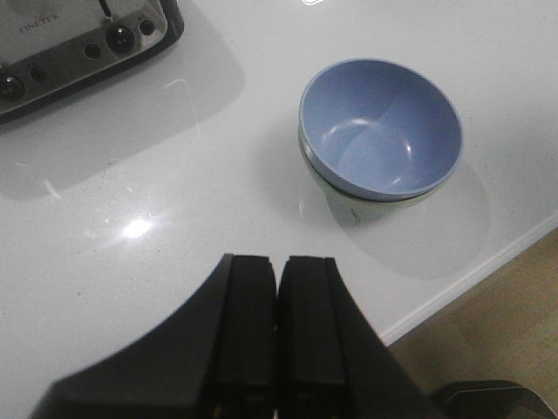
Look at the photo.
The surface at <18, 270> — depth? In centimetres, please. 37.4 cm.
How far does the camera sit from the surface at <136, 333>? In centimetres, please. 34.2 cm.
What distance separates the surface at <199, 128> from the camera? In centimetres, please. 43.8 cm.
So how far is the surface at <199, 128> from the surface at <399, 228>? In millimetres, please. 220 mm.
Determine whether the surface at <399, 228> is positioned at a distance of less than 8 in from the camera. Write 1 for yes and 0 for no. 0
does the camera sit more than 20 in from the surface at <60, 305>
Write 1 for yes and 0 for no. 0
